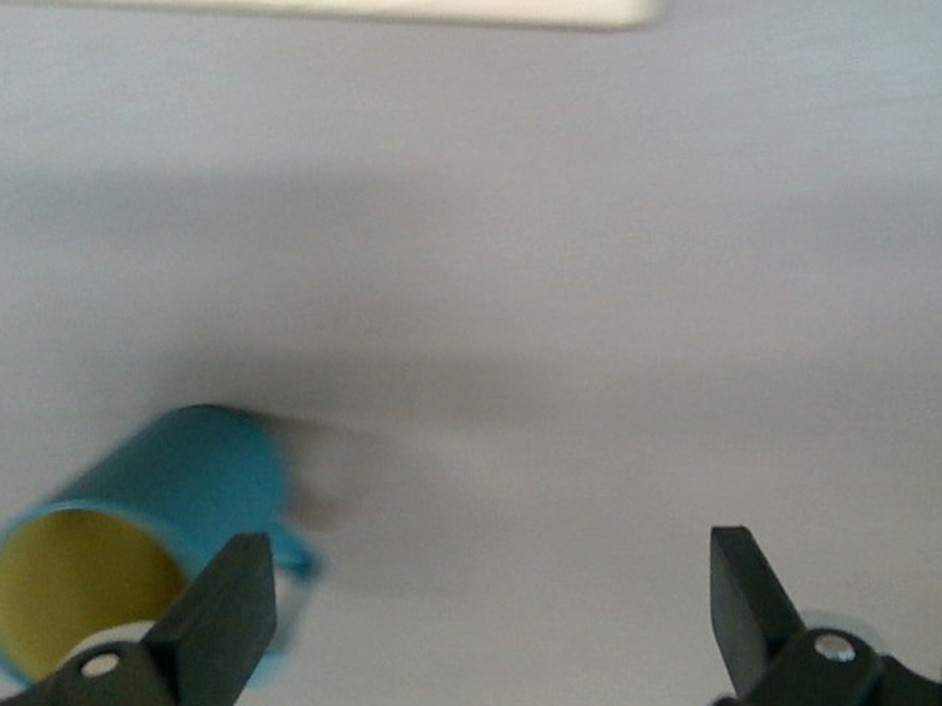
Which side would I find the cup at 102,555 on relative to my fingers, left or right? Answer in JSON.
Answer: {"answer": "left"}
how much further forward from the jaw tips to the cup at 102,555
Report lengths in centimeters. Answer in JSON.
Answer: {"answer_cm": 12.1}
